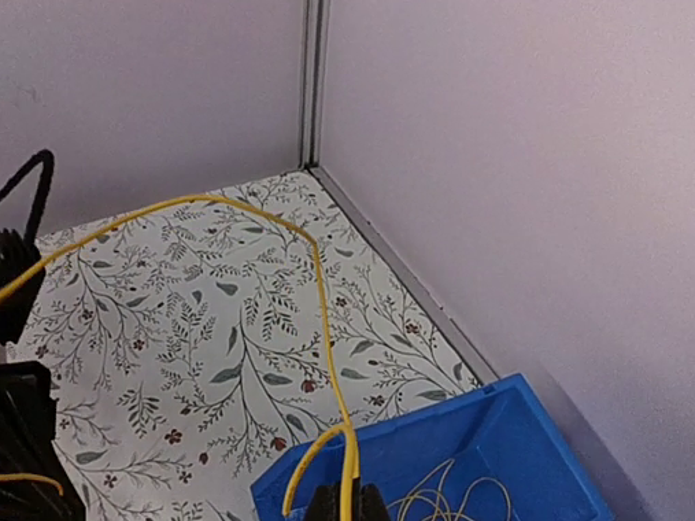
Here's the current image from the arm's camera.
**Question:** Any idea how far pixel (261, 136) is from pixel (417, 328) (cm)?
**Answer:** 43.7cm.

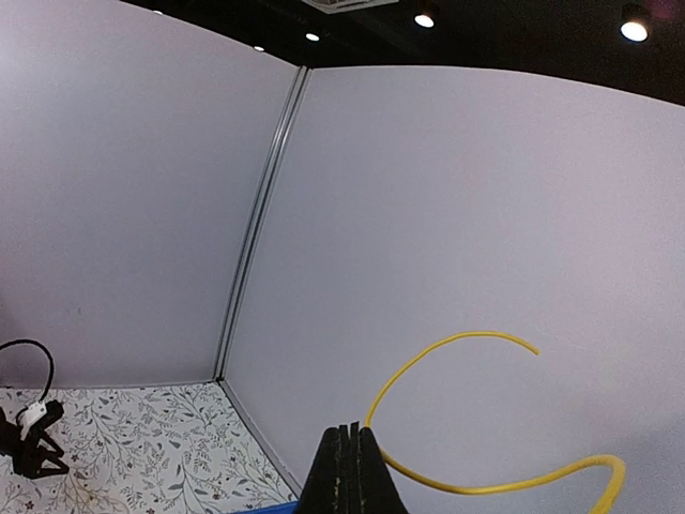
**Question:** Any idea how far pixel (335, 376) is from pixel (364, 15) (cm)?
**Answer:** 360.2cm.

